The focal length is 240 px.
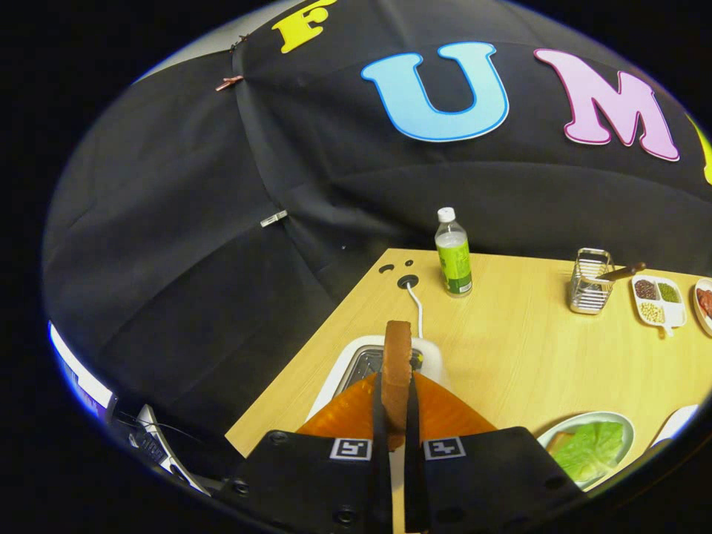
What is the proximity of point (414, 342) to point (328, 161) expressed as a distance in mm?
638

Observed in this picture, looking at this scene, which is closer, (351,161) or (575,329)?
(575,329)

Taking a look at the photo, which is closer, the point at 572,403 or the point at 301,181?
the point at 572,403

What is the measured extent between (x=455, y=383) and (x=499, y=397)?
0.257 feet

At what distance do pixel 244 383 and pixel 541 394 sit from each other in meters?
0.815

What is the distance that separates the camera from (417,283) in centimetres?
58.1

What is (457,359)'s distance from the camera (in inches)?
14.06

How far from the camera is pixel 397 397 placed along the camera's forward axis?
0.334 ft

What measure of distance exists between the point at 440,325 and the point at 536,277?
0.257 metres

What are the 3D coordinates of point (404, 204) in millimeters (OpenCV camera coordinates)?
(128, -199, 639)

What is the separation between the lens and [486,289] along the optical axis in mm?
467

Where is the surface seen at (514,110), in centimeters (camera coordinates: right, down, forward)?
(30.1, -38.6, 31.8)

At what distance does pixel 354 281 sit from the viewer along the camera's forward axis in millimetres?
901

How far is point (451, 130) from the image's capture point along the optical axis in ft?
1.422

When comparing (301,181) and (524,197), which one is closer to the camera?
(524,197)

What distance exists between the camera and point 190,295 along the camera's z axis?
565mm

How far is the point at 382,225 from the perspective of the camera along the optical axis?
0.735 metres
